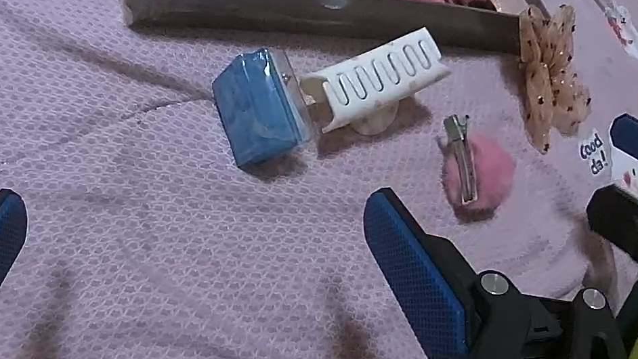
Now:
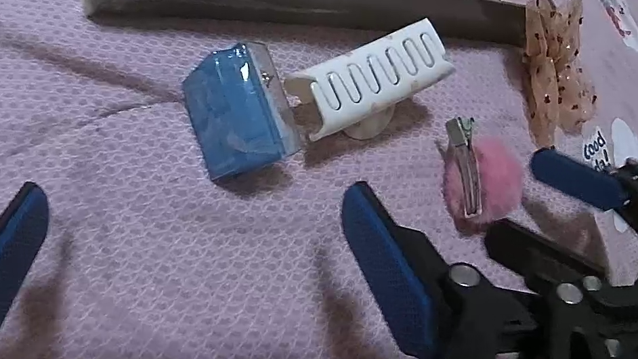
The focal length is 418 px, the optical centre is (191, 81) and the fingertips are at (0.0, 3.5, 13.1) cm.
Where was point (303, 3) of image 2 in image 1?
[316, 15]
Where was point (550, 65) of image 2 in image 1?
[544, 70]
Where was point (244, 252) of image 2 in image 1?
[266, 228]
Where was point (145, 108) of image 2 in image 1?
[180, 105]
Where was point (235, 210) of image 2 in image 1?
[258, 191]
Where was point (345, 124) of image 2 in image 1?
[352, 119]
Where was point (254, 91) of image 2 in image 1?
[275, 88]
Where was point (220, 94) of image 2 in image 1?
[246, 89]
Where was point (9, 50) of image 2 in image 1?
[60, 53]
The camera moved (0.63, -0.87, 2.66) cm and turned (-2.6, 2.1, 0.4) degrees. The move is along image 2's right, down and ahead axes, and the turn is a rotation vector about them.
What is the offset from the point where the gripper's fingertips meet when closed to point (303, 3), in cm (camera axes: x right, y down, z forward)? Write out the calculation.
Same point in image 1: (316, 15)
Lens distortion: small
Corrected for the turn = (316, 15) rotated by (2.6, -2.1, -0.4) degrees = (300, -5)
Parallax in y = -5 - 3 = -8 px, too small to triangulate
Depth by eye ~ 18.1 cm
Right of the camera ~ 5.0 cm
Down from the camera ~ -3.5 cm
Offset = (right, down, depth) - fingertips = (5.0, -3.5, 18.1) - (0.0, 3.5, 13.1) = (5.0, -7.0, 5.0) cm
Between the fingers? no
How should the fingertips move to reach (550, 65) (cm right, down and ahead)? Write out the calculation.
Same point in image 1: (544, 70)
Lens distortion: significant, but it mostly cancels in the depth
Corrected for the turn = (544, 70) rotated by (2.6, -2.1, -0.4) degrees = (519, 49)
Parallax in x = 519 - 550 = -31 px
Pixels from centre = 519 - 191 = 328 px
Depth = (focal length * move right - pixels from centre * move ahead) / parallax = (418 * 0.63 - 328 * 2.66) / (-31) = (263.34 - 872.48) / (-31) = -609.14 / (-31) = 19.6 cm
Right of the camera ~ 23.3 cm
Down from the camera ~ -1.0 cm
Offset = (right, down, depth) - fingertips = (23.3, -1.0, 19.6) - (0.0, 3.5, 13.1) = (23.3, -4.5, 6.5) cm
Between the fingers? no
